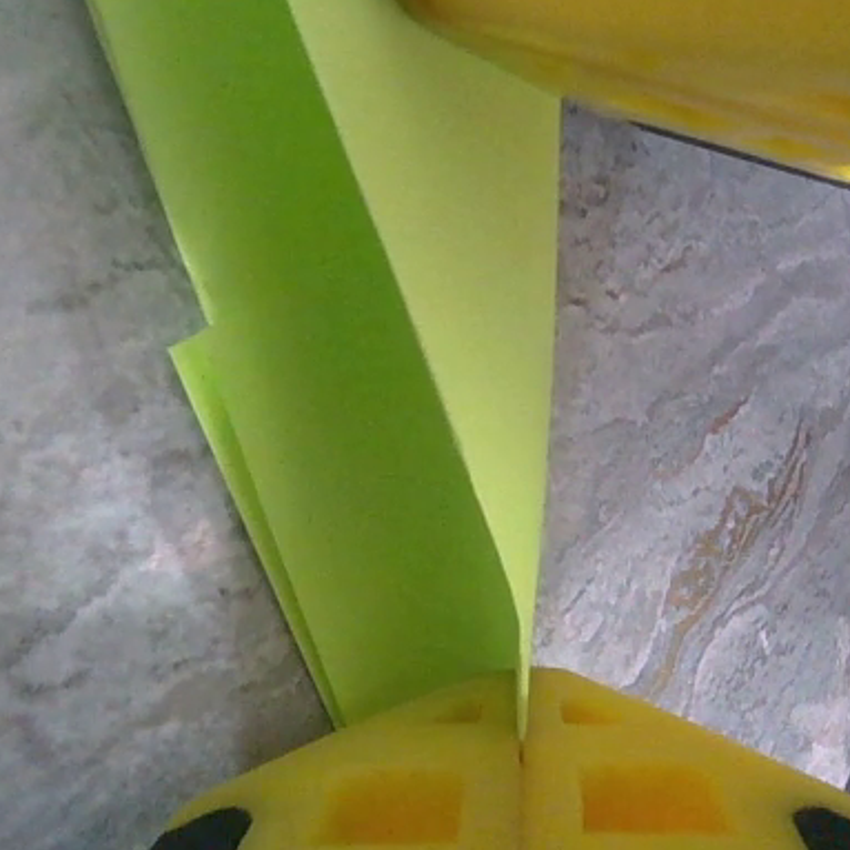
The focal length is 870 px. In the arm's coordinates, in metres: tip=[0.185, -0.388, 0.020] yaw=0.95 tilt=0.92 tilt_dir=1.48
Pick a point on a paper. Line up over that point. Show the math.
Paper: pixel (311, 160)
Spot straight below the gripper: (475, 707)
Offset right in the image: about -0.027 m
Offset up in the image: about 0.055 m
Image right, in the arm's axes = (cos(yaw), sin(yaw)) = (cos(0.95), sin(0.95)) = (0.582, 0.813)
Image up, in the arm's axes = (-sin(yaw), cos(yaw)) = (-0.813, 0.582)
Move = offset right * image right + offset up * image up = -0.027 * (0.582, 0.813) + 0.055 * (-0.813, 0.582) = (-0.060, 0.010) m
Target = tip + move = (0.185, -0.388) + (-0.060, 0.010) = (0.125, -0.378) m
Distance to move = sqrt((-0.060)^2 + 0.010^2) = 0.061 m
Lined up before moving (within 0.02 m)? 0.061 >= 0.02, so no
